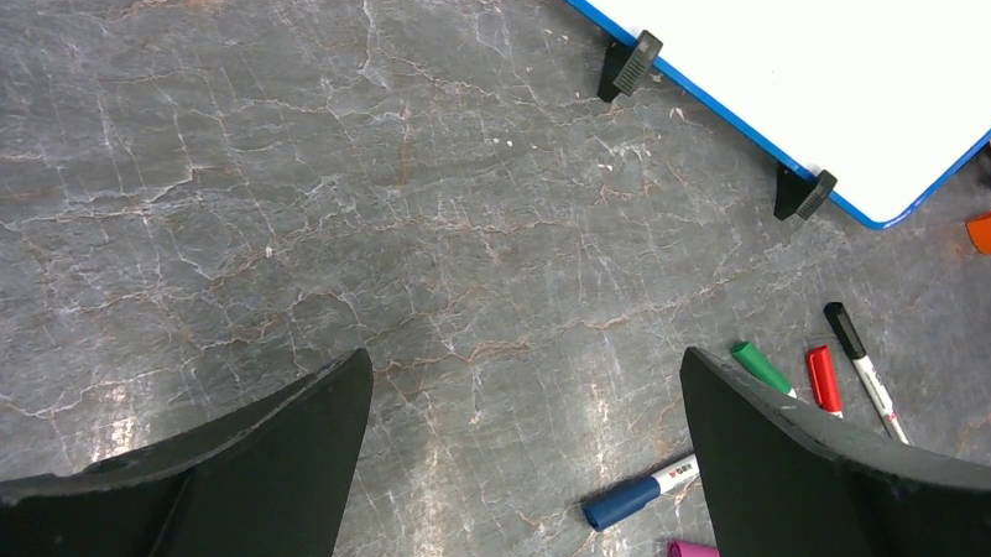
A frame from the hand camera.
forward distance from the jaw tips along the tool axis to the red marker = 4.1in
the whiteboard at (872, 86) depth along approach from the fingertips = 8.3in
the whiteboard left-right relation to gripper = right
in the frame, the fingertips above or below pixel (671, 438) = above
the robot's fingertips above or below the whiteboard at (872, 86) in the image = below
